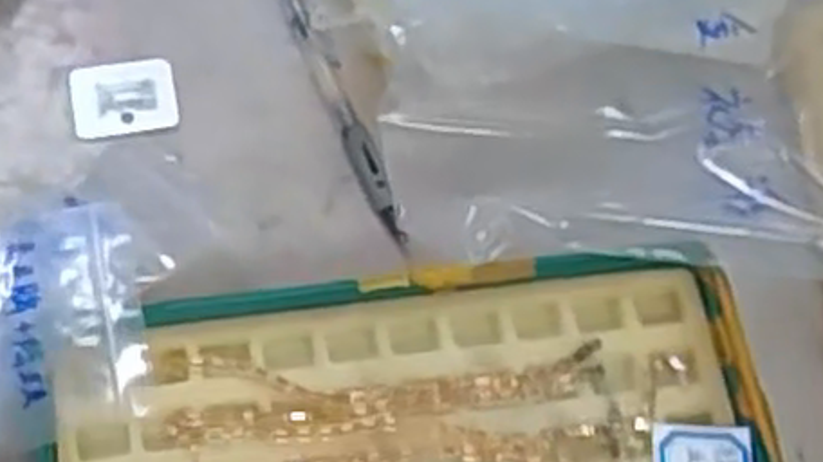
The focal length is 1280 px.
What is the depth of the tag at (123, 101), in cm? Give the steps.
Edge pixels: (69, 107), (176, 94)
True size ~ 4.8 cm
Size in the image = sqrt((176 - 69)**2 + (107 - 94)**2) = 108 px
Depth = focal length * true size / size in the image = 1280 * 4.8 / 108 = 56.9 cm
